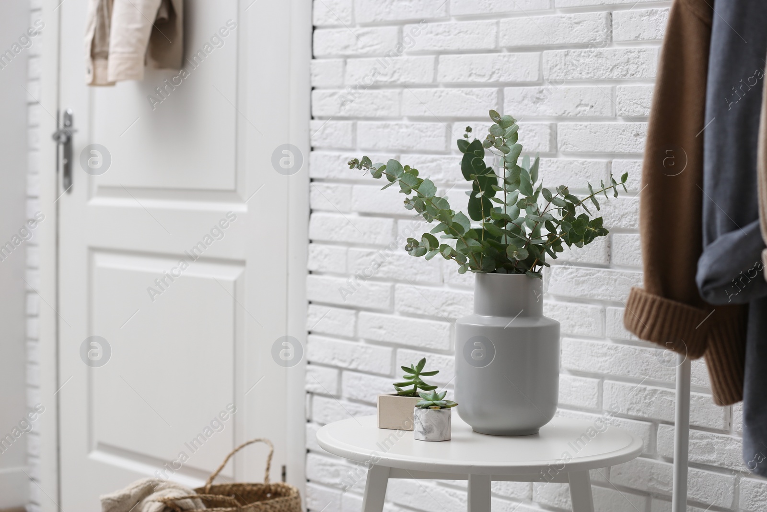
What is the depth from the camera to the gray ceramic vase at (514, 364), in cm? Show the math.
Edges: (509, 273), (505, 436)
Real span across the view: about 23.2 cm
Span in pixels = sqrt((509 - 505)^2 + (436 - 273)^2) = 163 px
Focal length: about 1720 px
Depth = focal length * real span / span in pixels = 1720 * 23.2 / 163 = 244.8 cm
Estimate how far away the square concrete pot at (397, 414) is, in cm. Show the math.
Edges: (378, 398), (421, 398)
Real span across the view: about 6.4 cm
Span in pixels = 421 - 378 = 43 px
Depth = focal length * real span / span in pixels = 1720 * 6.4 / 43 = 256.0 cm
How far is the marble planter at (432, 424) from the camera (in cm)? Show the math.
Edges: (413, 423), (451, 423)
Real span across the view: about 5.4 cm
Span in pixels = 451 - 413 = 38 px
Depth = focal length * real span / span in pixels = 1720 * 5.4 / 38 = 244.4 cm
